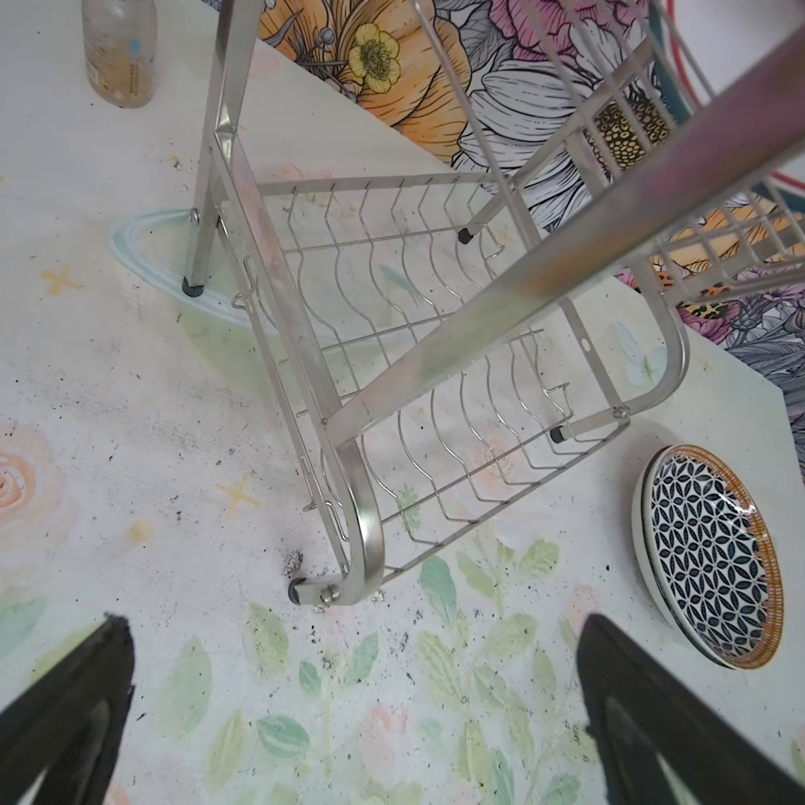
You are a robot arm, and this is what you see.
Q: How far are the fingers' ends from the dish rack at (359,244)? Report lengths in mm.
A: 389 mm
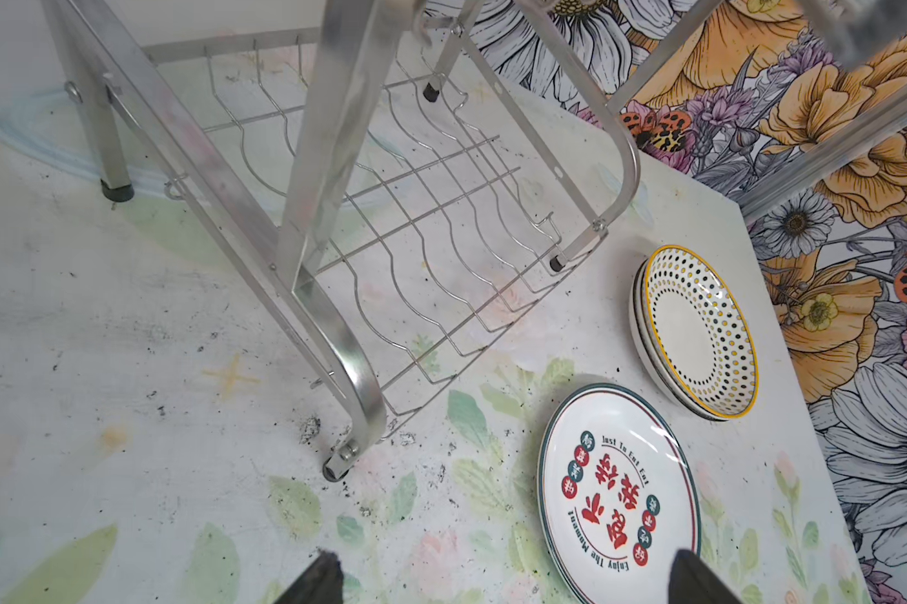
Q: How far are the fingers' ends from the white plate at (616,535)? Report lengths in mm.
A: 336 mm
